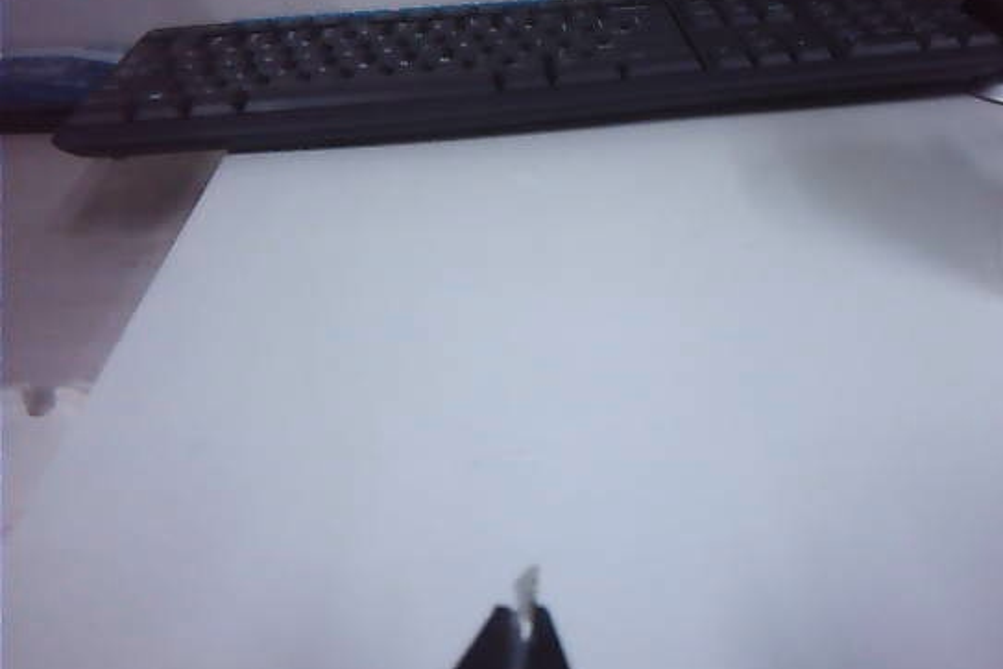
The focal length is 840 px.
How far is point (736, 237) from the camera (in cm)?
32.0
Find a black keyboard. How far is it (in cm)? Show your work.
Position in the image: (538, 56)
Edges: (88, 99), (988, 31)
Size in pixels = √((988 - 88)² + (99 - 31)²) = 903 px
True size ≈ 42.5 cm
Distance from the camera = focal length · true size / size in pixels = 840 · 42.5 / 903 = 39.5 cm
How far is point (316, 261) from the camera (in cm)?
31.3
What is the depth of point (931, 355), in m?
0.264
